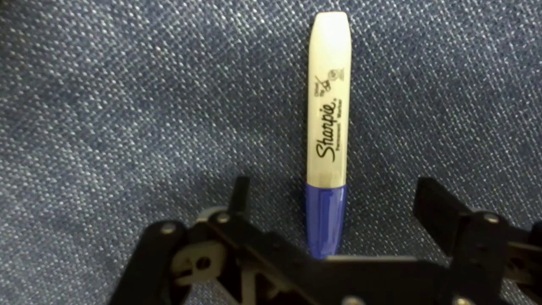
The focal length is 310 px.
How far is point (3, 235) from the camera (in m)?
0.203
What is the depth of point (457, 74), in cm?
15.7
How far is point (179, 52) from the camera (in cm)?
15.7
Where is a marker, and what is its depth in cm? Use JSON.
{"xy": [330, 47], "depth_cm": 14.4}
